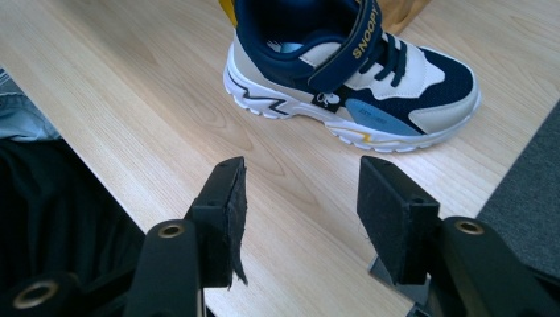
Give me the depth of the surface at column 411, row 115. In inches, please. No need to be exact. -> 9 inches
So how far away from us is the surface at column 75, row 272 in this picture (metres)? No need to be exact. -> 0.29 metres
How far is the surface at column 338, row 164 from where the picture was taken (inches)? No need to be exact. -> 10 inches
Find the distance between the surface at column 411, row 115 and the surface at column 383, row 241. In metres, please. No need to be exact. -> 0.17 metres
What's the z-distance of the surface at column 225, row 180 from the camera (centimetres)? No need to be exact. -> 9 centimetres
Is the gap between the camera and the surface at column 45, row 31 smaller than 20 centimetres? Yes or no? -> no
